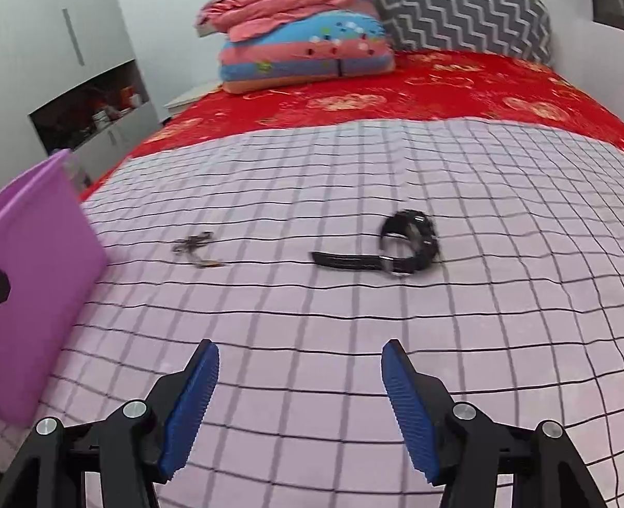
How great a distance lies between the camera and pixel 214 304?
0.331 m

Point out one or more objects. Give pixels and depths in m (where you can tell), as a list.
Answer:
- thin dark necklace [197, 249]
- black wristwatch [394, 244]: 0.357 m

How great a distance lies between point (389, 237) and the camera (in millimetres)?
368

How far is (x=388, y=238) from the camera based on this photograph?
36.7 centimetres

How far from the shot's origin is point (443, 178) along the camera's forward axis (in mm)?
445

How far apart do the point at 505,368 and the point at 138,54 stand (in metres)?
2.680

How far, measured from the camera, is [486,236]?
0.341 meters

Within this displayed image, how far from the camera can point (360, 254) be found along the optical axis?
0.330 meters

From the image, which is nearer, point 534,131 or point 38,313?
point 38,313

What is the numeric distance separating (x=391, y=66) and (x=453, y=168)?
771 millimetres

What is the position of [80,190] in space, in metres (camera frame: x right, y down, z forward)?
(-1.063, -0.310, 1.170)

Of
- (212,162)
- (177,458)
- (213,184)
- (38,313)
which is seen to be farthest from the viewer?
(212,162)

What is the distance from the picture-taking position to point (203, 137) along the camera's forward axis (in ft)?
2.596

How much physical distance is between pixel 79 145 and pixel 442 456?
7.476 ft

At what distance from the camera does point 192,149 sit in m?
0.727

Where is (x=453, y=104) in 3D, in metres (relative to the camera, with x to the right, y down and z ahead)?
(0.376, -0.402, 0.724)

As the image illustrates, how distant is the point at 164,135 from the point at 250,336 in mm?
898
